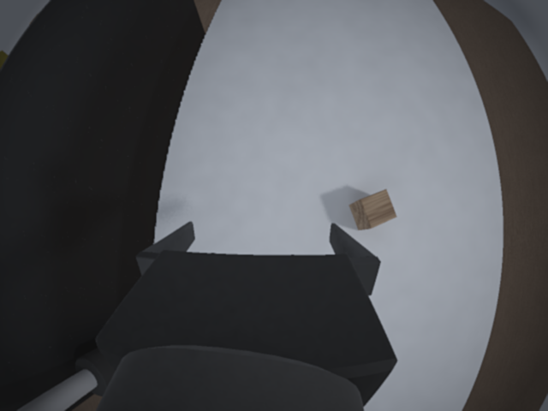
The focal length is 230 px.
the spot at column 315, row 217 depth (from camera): 29.8 centimetres
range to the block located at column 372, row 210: 25.2 centimetres
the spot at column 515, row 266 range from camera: 104.4 centimetres
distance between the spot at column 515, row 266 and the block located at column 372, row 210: 205.0 centimetres
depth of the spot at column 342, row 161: 30.9 centimetres
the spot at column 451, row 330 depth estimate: 26.3 centimetres
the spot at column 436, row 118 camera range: 31.8 centimetres
